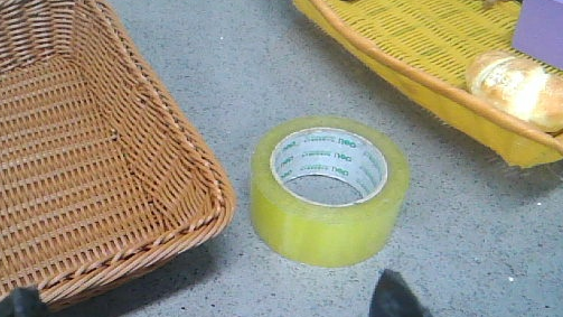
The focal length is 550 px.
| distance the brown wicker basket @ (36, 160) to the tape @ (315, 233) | 229 mm |
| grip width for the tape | 103 mm |
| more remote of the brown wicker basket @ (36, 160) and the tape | The brown wicker basket |
